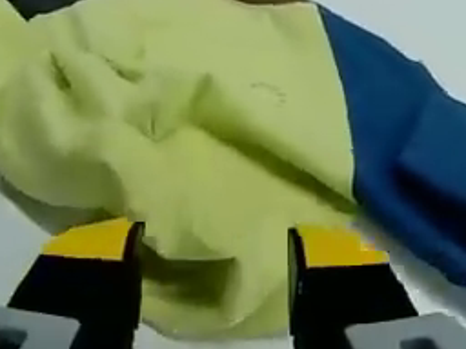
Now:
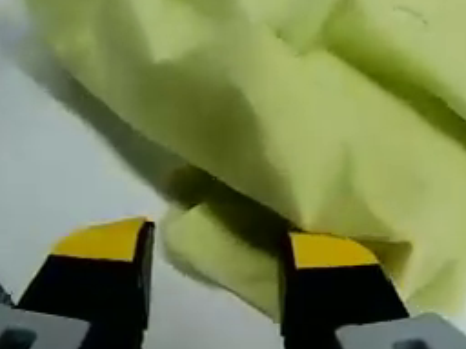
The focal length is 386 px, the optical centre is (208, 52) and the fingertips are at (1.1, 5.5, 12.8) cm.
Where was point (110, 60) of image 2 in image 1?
[20, 148]
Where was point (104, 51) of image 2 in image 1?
[15, 140]
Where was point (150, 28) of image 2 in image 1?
[49, 117]
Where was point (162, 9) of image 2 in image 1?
[57, 98]
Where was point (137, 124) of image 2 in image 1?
[41, 199]
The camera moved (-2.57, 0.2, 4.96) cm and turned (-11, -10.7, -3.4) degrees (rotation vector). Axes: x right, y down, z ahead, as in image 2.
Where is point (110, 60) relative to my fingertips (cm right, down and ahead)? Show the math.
In image 1: (20, 148)
Lens distortion: too large to triangulate
Estimated depth ≈ 16.7 cm
Right of the camera ≈ -4.4 cm
Down from the camera ≈ 0.4 cm
From the fingertips = (right, down, depth) − fingertips = (-4.4, 0.4, 16.7) − (1.1, 5.5, 12.8) = (-5.5, -5.1, 3.9) cm
Would closing now pinch that exact spot? no
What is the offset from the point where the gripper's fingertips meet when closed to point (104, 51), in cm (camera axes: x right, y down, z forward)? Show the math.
In image 1: (15, 140)
Lens distortion: too large to triangulate
Estimated depth ≈ 16.9 cm
Right of the camera ≈ -4.7 cm
Down from the camera ≈ 0.0 cm
From the fingertips = (right, down, depth) − fingertips = (-4.7, 0.0, 16.9) − (1.1, 5.5, 12.8) = (-5.8, -5.5, 4.1) cm
Would closing now pinch that exact spot? no
